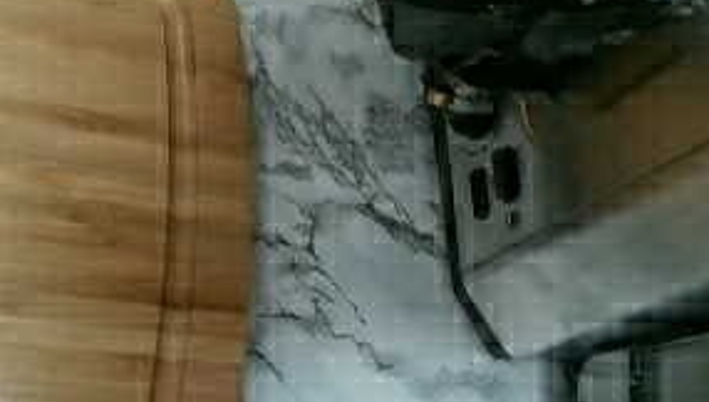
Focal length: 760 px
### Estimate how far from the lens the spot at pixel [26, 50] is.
233mm

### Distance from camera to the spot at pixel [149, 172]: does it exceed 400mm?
No

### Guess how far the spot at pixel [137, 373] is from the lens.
212mm

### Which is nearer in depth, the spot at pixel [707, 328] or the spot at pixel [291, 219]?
The spot at pixel [707, 328]

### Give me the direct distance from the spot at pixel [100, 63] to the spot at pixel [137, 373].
97mm

